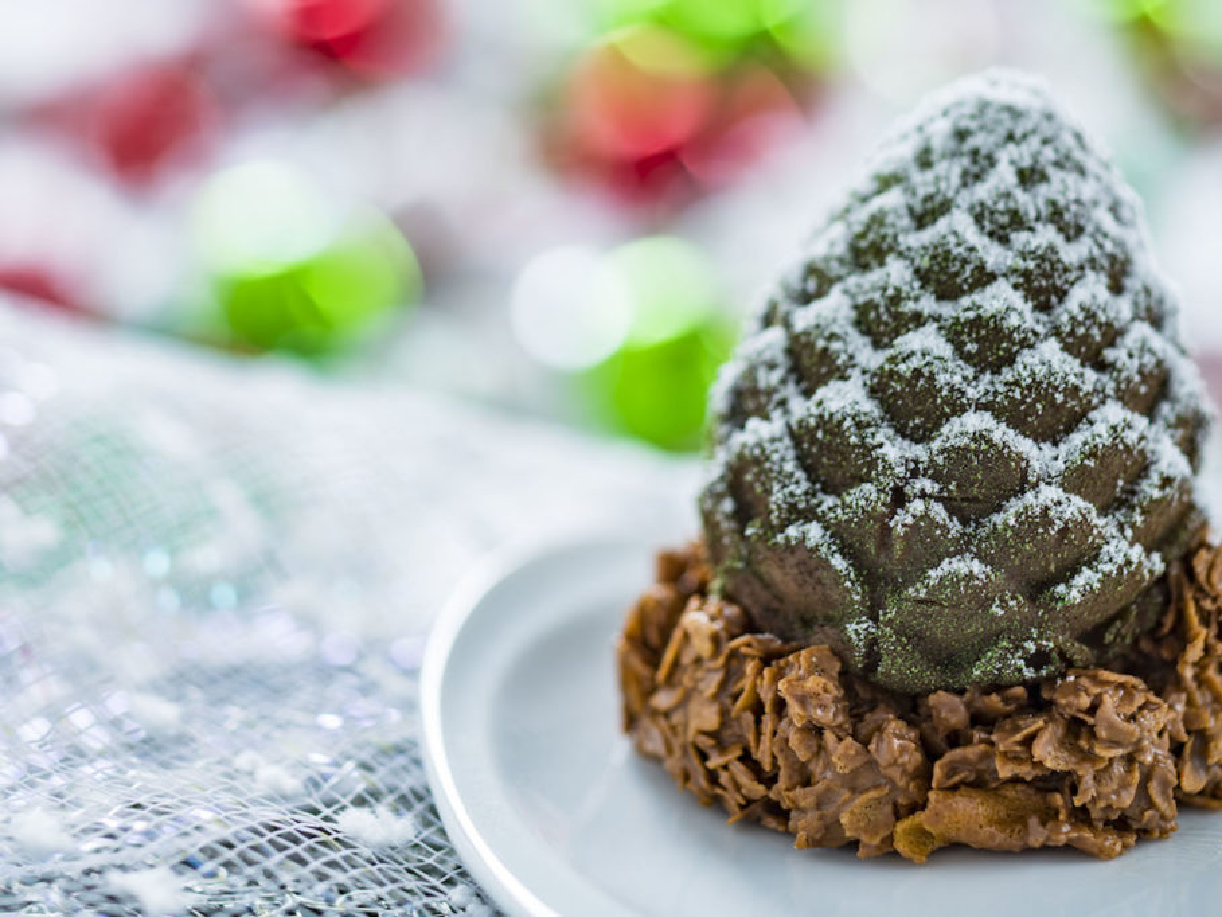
distance from camera to the dessert on plate at 959,522 in centimetres? No need to be exact.
About 24 cm
